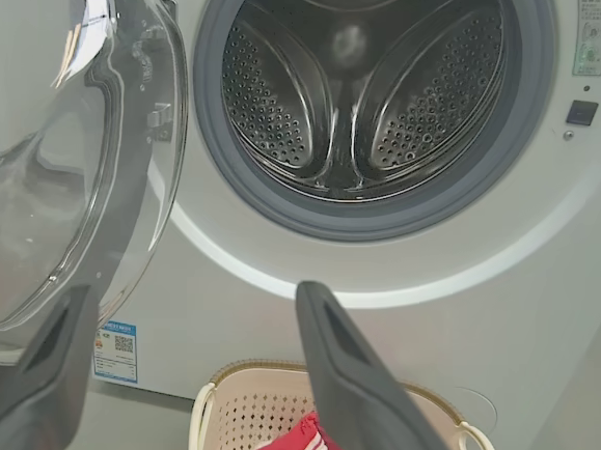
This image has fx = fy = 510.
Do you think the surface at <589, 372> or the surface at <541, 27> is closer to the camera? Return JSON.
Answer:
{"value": "surface at <541, 27>"}
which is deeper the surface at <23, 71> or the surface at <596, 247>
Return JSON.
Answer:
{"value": "surface at <596, 247>"}
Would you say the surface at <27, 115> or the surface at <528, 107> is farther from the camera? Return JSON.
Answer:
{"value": "surface at <528, 107>"}
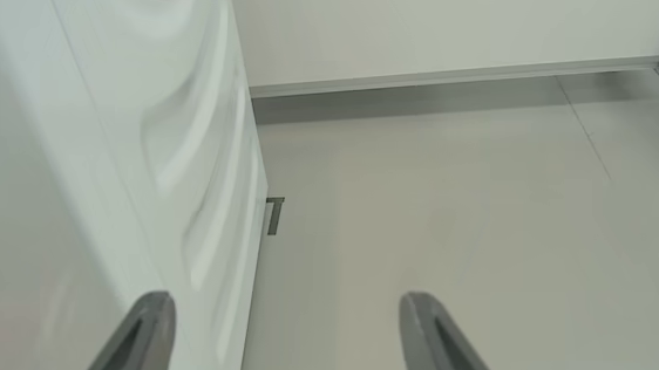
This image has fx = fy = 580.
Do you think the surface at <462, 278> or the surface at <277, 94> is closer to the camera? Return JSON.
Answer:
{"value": "surface at <462, 278>"}
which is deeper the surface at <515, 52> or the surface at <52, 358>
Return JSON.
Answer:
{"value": "surface at <515, 52>"}
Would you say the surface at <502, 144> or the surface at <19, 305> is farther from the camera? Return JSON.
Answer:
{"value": "surface at <502, 144>"}
